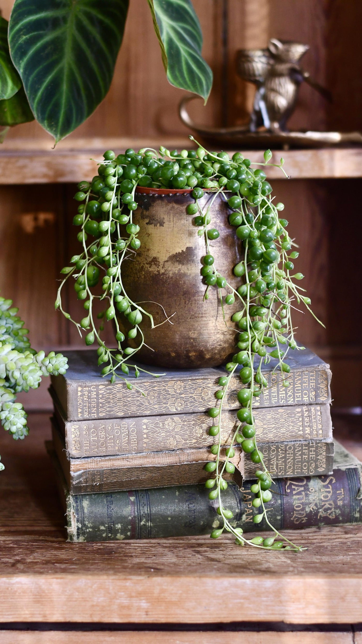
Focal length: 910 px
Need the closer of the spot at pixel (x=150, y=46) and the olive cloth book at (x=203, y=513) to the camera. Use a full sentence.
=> Between the spot at pixel (x=150, y=46) and the olive cloth book at (x=203, y=513), the one closer to the camera is the olive cloth book at (x=203, y=513).
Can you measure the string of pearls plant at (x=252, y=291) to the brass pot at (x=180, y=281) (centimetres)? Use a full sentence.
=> From the string of pearls plant at (x=252, y=291) to the brass pot at (x=180, y=281) it is 4.6 cm.
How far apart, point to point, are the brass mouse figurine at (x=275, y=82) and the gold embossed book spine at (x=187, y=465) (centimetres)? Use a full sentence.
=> The direct distance between the brass mouse figurine at (x=275, y=82) and the gold embossed book spine at (x=187, y=465) works out to 36.4 cm.
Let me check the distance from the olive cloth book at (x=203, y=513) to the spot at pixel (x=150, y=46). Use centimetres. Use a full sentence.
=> Measured point to point, the olive cloth book at (x=203, y=513) and the spot at pixel (x=150, y=46) are 45.0 cm apart.
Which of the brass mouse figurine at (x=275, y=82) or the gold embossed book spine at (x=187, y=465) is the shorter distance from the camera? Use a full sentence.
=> Of the brass mouse figurine at (x=275, y=82) and the gold embossed book spine at (x=187, y=465), the one in front from the camera's view is the gold embossed book spine.
